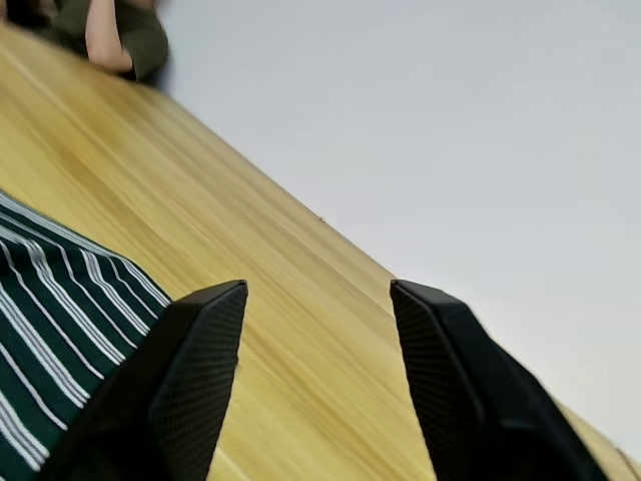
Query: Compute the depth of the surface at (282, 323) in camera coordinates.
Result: 38 cm from the camera.
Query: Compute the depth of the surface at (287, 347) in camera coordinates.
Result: 35 cm from the camera.
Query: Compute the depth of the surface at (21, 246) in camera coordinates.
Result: 24 cm from the camera.
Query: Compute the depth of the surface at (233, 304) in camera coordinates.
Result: 9 cm from the camera.
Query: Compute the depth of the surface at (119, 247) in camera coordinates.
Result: 33 cm from the camera.
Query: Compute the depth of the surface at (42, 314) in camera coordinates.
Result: 22 cm from the camera.
